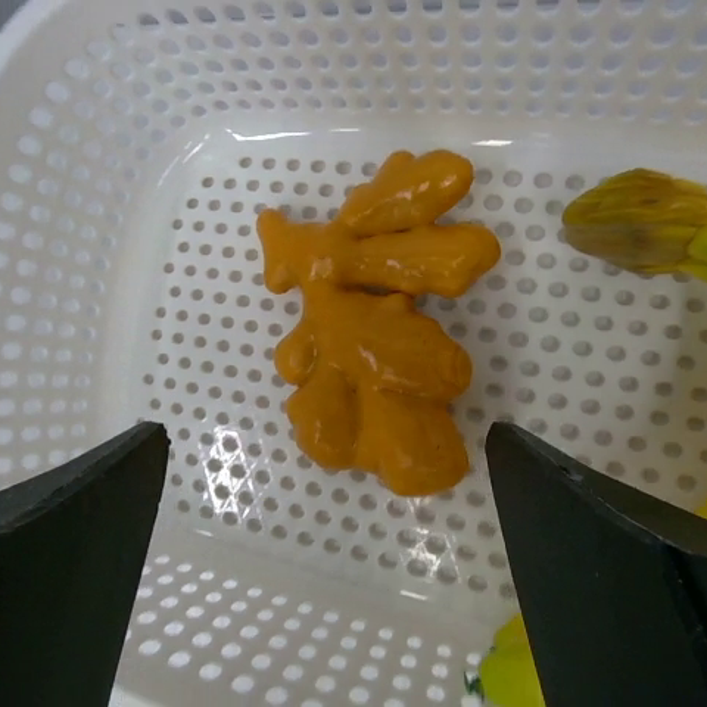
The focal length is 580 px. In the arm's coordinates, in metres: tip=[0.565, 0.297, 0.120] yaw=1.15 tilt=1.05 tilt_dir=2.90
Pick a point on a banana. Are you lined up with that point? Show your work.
Banana: pixel (650, 221)
Where the gripper would land if lowered vertically: (379, 439)
Offset right in the picture ≈ 0.087 m
Offset up in the picture ≈ 0.062 m
Picture right, in the arm's axes = (cos(yaw), sin(yaw)) = (cos(1.15), sin(1.15)) = (0.408, 0.913)
Picture up, in the arm's axes = (-sin(yaw), cos(yaw)) = (-0.913, 0.408)
Move = offset right × picture right + offset up × picture up = 0.087 × (0.408, 0.913) + 0.062 × (-0.913, 0.408) = (-0.021, 0.105) m
New position = tip + move = (0.565, 0.297) + (-0.021, 0.105) = (0.544, 0.402) m
Length of the move = √((-0.021)² + 0.105²) = 0.107 m
Lined up (within 0.02 m)? 0.107 ≥ 0.02, so no
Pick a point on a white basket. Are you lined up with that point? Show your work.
White basket: pixel (90, 298)
Where the gripper would land if lowered vertically: (379, 439)
Offset right in the picture ≈ -0.130 m
Offset up in the picture ≈ 0.061 m
Picture right, in the arm's axes = (cos(yaw), sin(yaw)) = (cos(1.15), sin(1.15)) = (0.408, 0.913)
Picture up, in the arm's axes = (-sin(yaw), cos(yaw)) = (-0.913, 0.408)
Move = offset right × picture right + offset up × picture up = -0.130 × (0.408, 0.913) + 0.061 × (-0.913, 0.408) = (-0.109, -0.094) m
New position = tip + move = (0.565, 0.297) + (-0.109, -0.094) = (0.456, 0.203) m
Length of the move = √((-0.109)² + (-0.094)²) = 0.144 m
Lined up (within 0.02 m)? 0.144 ≥ 0.02, so no
